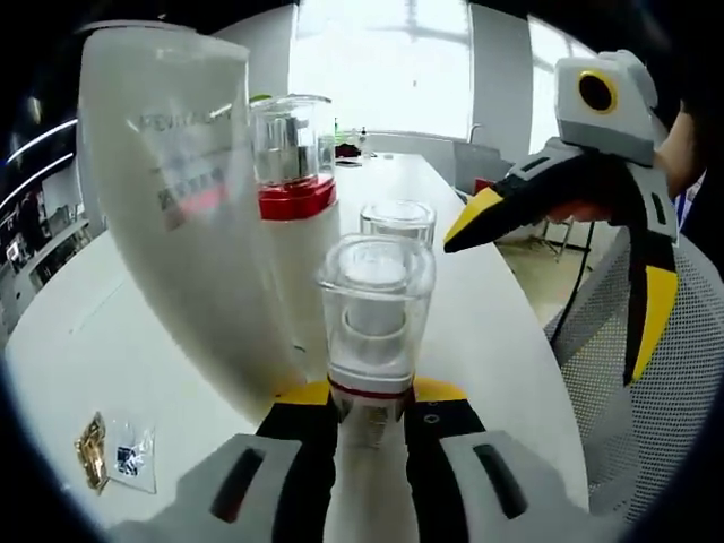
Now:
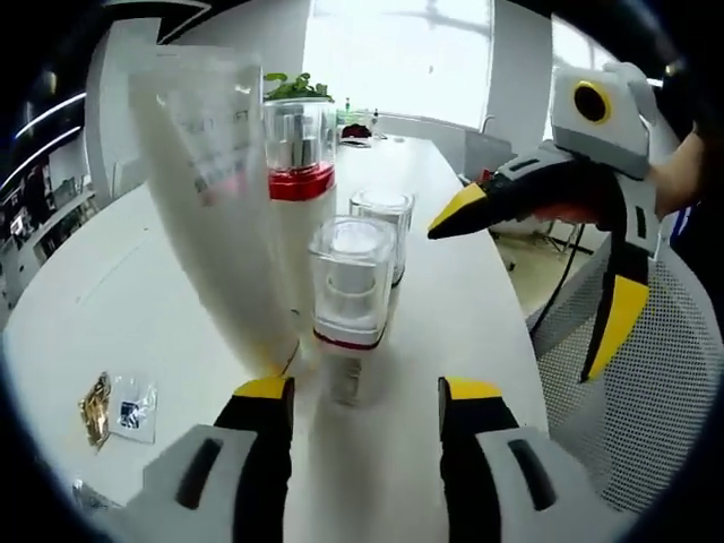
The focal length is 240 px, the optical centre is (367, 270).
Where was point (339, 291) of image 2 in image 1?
[360, 332]
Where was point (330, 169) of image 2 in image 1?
[331, 181]
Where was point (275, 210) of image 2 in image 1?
[267, 232]
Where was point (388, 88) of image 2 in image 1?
[374, 106]
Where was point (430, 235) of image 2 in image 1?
[446, 249]
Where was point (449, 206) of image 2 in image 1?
[463, 215]
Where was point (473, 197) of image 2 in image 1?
[489, 202]
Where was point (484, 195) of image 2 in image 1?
[501, 198]
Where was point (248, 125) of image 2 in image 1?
[230, 124]
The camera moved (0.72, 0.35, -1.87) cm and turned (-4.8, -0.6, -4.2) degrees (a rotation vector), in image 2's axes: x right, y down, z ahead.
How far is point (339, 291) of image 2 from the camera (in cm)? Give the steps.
In image 1: (360, 332)
Lens distortion: small
Without the rotation = (360, 332) rotated by (4.8, 0.6, 4.2) degrees = (359, 310)
Disparity in x = 359 - 339 = 20 px
Pixels from centre = 359 - 367 = -8 px
Depth = (focal length * move right - pixels from centre * move ahead) / disparity = (240 * 0.72 - (-8) * (-1.87)) / 20 = (172.8 - 14.96) / 20 = 157.84 / 20 = 7.9 cm
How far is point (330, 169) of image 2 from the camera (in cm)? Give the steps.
In image 1: (331, 181)
Lens distortion: too large to triangulate
Depth by eye ≈ 11.8 cm
